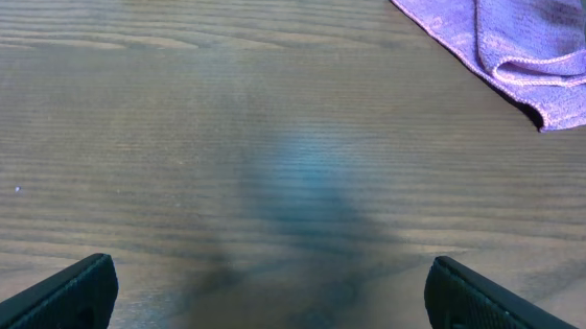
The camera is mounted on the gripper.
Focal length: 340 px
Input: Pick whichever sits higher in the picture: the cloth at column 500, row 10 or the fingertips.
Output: the cloth at column 500, row 10
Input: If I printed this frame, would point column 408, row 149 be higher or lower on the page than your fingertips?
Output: higher
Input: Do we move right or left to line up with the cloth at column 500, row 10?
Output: right
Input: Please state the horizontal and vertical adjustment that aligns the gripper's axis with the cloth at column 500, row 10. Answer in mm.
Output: right: 215 mm and up: 53 mm
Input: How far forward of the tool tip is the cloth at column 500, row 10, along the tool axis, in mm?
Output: 266 mm
